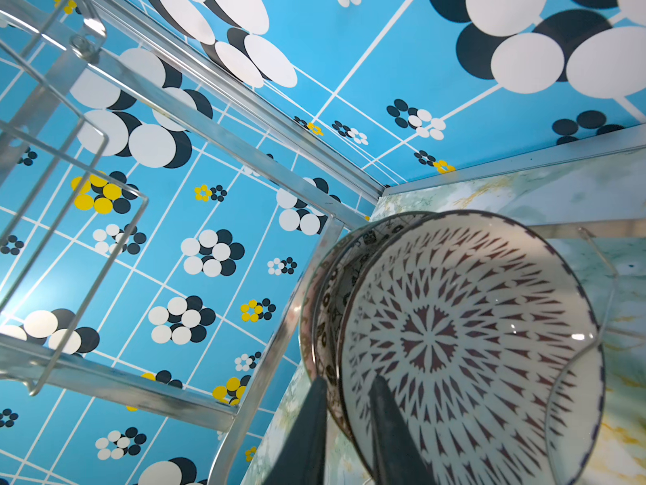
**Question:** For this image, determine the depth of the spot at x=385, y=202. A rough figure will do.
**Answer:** about 54 cm

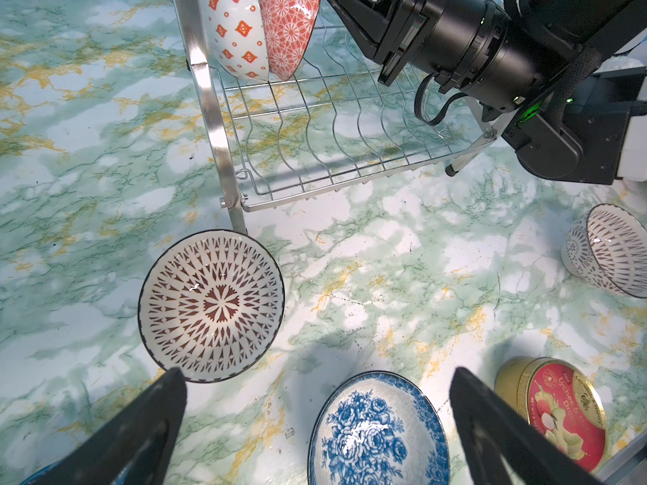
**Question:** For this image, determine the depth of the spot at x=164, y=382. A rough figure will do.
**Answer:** about 8 cm

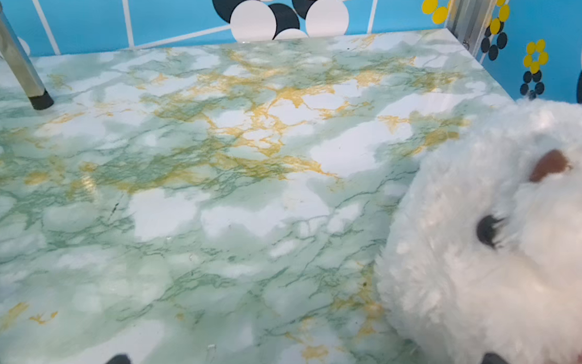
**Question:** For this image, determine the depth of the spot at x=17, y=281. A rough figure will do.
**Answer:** about 20 cm

